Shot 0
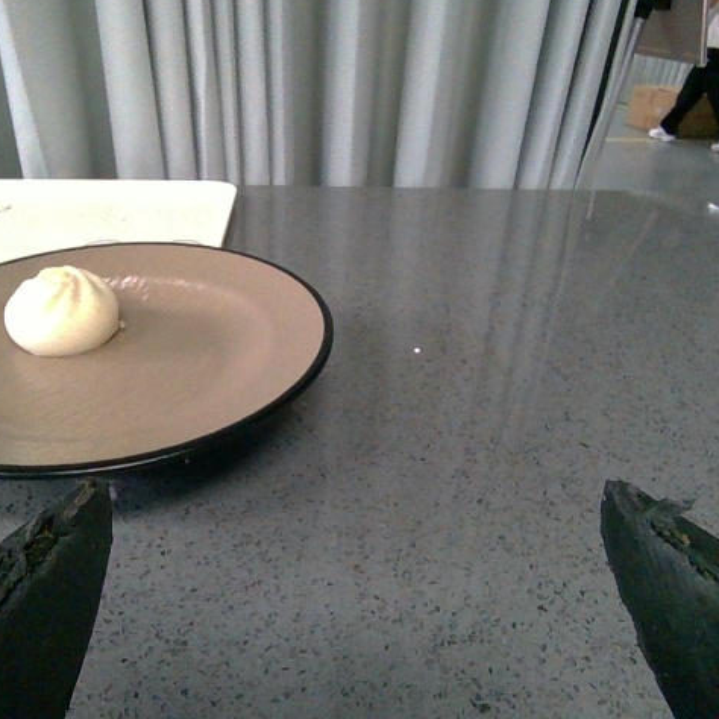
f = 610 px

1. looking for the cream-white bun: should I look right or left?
Left
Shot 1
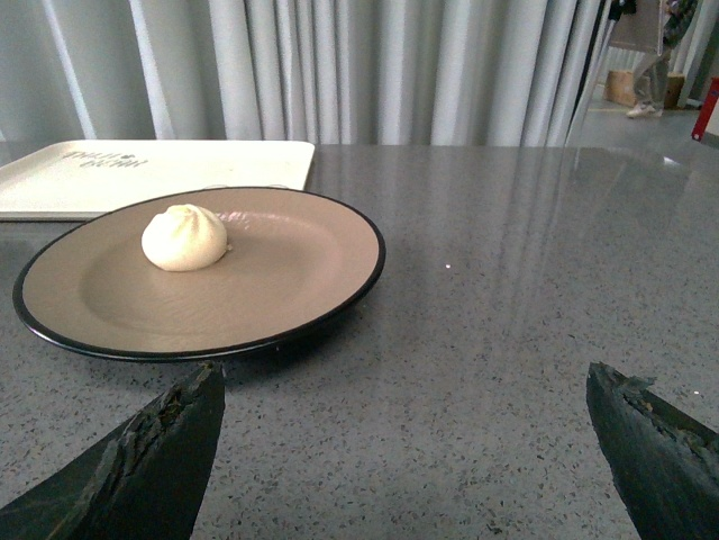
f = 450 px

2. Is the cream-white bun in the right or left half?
Left
